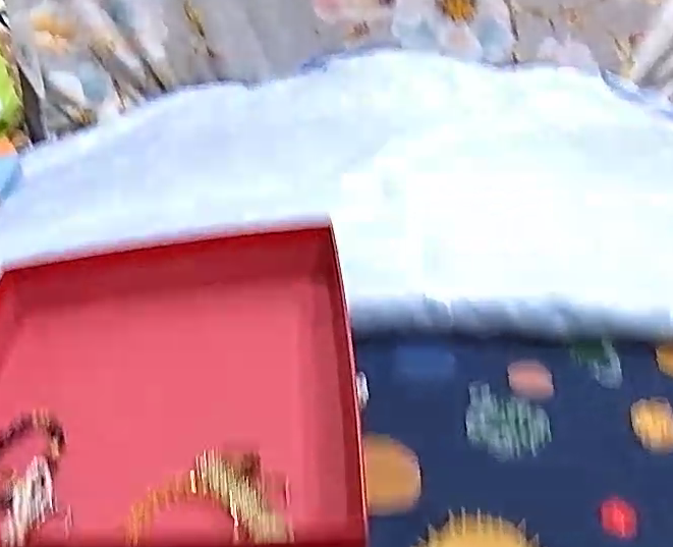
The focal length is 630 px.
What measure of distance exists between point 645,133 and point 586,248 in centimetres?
55.4

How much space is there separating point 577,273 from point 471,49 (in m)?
0.797

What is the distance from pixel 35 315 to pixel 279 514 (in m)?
0.273

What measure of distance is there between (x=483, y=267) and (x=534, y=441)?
164 mm

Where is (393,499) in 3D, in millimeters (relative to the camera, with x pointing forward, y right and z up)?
(304, 31, -112)

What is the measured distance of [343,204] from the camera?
0.607 m

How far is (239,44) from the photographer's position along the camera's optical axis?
1.155 metres

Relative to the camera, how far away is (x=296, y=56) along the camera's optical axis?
1171 mm

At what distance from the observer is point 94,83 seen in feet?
3.870

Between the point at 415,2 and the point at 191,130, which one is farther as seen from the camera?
the point at 415,2

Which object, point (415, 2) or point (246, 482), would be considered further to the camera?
point (415, 2)

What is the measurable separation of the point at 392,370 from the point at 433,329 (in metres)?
0.049

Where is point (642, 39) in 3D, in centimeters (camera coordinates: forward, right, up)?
(105.2, 59.6, 47.5)

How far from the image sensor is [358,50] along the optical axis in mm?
1159

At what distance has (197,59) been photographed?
1.170m

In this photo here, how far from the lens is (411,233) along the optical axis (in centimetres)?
53.6

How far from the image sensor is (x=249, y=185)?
682mm

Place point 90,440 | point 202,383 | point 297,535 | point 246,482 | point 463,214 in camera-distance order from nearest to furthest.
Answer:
1. point 297,535
2. point 246,482
3. point 90,440
4. point 202,383
5. point 463,214

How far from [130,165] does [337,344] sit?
55.0cm

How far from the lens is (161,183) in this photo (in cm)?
72.3

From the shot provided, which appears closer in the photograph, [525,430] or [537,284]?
[525,430]

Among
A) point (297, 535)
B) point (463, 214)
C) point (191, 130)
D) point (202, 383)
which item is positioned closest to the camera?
point (297, 535)

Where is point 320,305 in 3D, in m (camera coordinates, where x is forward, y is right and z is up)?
(0.431, -0.011, -0.021)
